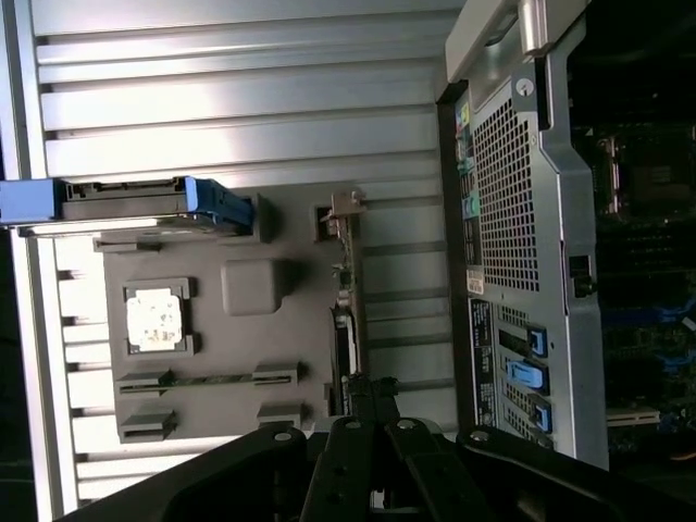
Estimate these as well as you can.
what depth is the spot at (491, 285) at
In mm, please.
299 mm

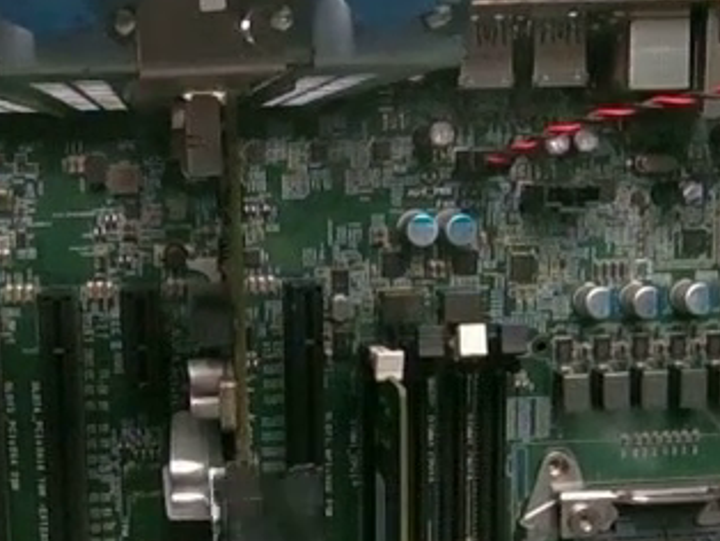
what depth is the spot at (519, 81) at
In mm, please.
226 mm

